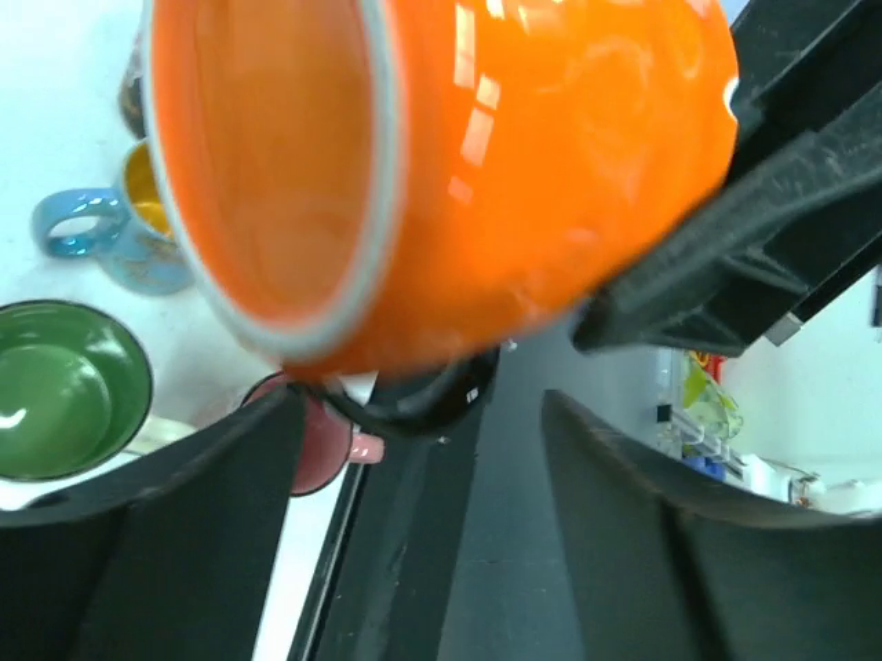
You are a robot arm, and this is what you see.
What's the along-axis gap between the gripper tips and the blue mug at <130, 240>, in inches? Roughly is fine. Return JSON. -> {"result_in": 8}
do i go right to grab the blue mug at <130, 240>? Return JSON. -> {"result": false}
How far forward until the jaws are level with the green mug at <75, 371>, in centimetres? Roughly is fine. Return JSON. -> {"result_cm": 14}
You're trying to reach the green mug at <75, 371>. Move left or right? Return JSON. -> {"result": "left"}
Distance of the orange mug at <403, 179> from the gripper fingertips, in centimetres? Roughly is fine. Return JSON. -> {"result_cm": 8}
